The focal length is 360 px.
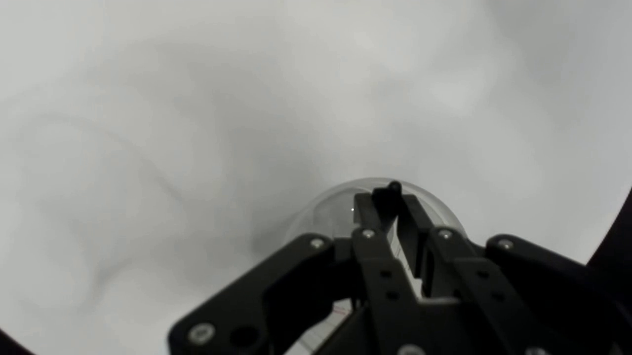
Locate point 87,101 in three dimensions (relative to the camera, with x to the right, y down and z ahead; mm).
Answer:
(-168, -56, 263)

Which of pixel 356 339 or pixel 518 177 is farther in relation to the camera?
pixel 518 177

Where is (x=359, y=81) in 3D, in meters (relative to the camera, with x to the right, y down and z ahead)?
(0.030, -0.072, 0.268)

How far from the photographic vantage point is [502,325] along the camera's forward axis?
77 millimetres

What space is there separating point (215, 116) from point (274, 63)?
0.191 ft

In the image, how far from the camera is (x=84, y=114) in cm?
26.4

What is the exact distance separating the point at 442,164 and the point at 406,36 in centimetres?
9.9

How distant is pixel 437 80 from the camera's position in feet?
0.887

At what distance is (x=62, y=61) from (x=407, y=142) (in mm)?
258

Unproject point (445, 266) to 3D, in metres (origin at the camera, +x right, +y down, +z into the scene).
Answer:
(0.037, 0.026, 0.107)

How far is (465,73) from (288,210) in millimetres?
168

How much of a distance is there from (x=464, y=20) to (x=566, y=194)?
0.155m

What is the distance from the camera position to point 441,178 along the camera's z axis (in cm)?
27.6

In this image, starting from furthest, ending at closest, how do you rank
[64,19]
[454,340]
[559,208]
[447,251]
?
[559,208] > [64,19] > [447,251] > [454,340]

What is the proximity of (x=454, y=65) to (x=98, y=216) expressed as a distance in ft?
0.943

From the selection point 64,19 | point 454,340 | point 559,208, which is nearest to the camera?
point 454,340

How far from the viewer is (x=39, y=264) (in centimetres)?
27.1

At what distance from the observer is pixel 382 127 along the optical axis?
0.271 meters

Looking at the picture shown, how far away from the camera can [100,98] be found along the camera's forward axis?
10.37 inches

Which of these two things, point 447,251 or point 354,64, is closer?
point 447,251

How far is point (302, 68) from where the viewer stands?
26.7 cm

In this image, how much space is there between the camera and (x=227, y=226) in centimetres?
27.3

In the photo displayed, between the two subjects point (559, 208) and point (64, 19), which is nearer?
point (64, 19)
